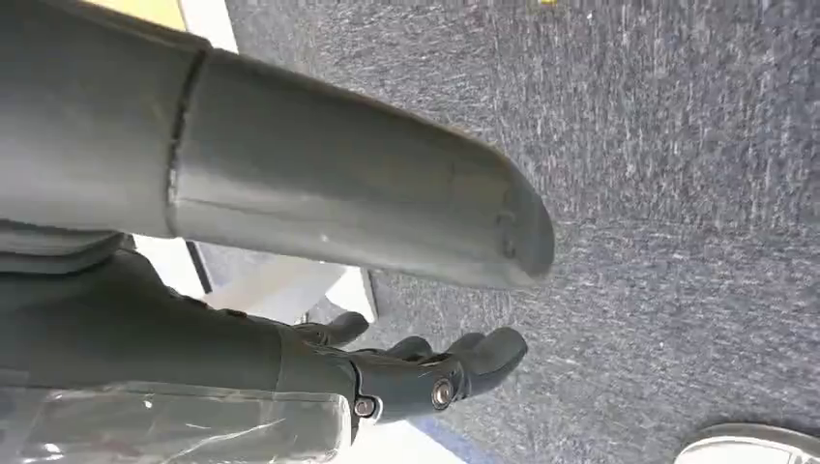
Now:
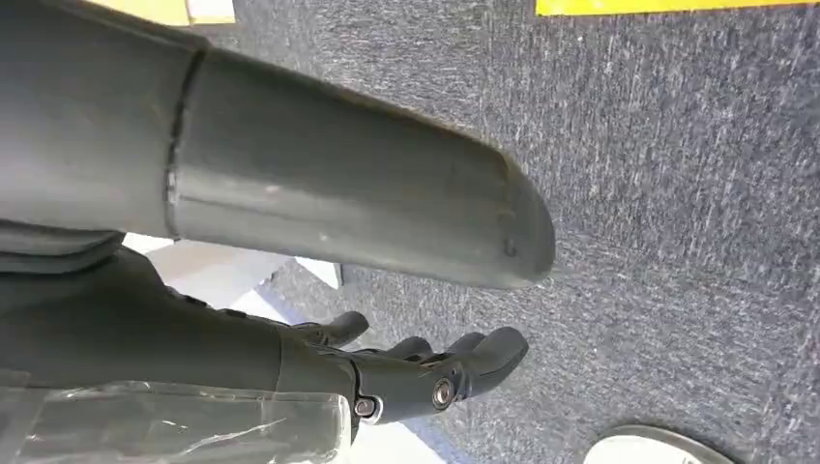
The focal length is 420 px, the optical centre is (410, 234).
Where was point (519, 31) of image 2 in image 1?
[524, 23]
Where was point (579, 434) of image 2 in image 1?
[659, 443]
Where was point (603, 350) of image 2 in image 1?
[671, 343]
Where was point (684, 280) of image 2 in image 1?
[751, 249]
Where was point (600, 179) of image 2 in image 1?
[636, 156]
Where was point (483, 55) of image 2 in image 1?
[490, 55]
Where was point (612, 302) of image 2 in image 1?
[672, 287]
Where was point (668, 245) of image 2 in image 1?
[726, 213]
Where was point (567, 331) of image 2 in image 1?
[626, 327]
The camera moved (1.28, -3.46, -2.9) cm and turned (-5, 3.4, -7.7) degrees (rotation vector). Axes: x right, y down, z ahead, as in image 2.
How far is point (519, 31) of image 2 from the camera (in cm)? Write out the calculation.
Same point in image 1: (524, 23)
Lens distortion: small
Corrected for the turn = (524, 23) rotated by (5, -3.4, 7.7) degrees = (533, -5)
Disparity in y = -5 - 31 = -36 px
Pixels from centre = -5 - 234 = -239 px
Depth = (focal length · move down - pixels from centre · move ahead) / disparity = (420 · (-3.46) - (-239) · (-2.9)) / (-36) = (-1453.2 - 693.1) / (-36) = -2146.3 / (-36) = 59.6 cm
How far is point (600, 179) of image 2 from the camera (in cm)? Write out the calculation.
Same point in image 1: (636, 156)
Lens distortion: small
Corrected for the turn = (636, 156) rotated by (5, -3.4, 7.7) degrees = (619, 150)
Disparity in y = 150 - 179 = -29 px
Pixels from centre = 150 - 234 = -84 px
Depth = (focal length · move down - pixels from centre · move ahead) / disparity = (420 · (-3.46) - (-84) · (-2.9)) / (-29) = (-1453.2 - 243.6) / (-29) = -1696.8 / (-29) = 58.5 cm
